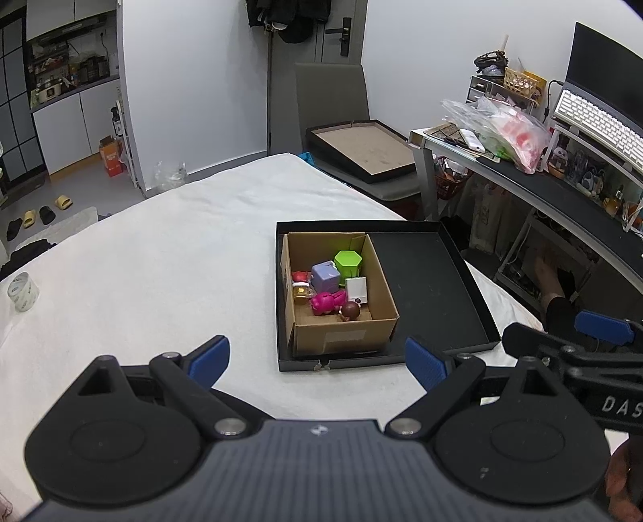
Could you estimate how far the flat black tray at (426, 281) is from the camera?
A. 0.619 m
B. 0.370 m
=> A
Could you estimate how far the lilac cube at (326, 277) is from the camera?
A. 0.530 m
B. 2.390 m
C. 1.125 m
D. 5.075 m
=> A
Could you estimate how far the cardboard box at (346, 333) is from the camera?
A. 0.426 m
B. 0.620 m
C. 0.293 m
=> A
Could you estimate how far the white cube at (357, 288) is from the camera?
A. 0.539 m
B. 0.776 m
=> A
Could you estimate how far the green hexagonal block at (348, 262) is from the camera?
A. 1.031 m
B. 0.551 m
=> B
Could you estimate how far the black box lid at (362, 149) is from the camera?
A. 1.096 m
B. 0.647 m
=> A
